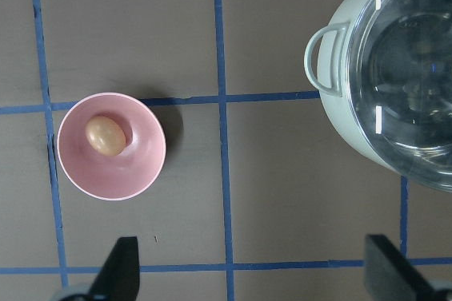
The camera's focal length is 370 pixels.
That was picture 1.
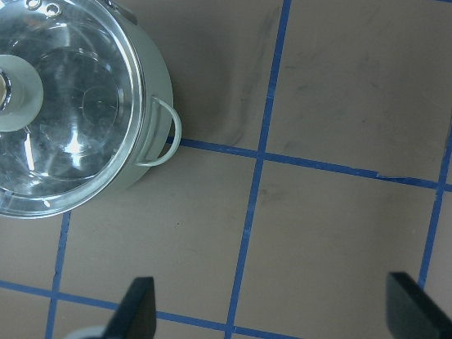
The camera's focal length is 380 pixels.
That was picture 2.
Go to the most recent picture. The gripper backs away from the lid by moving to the right.
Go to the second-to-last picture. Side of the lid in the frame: right.
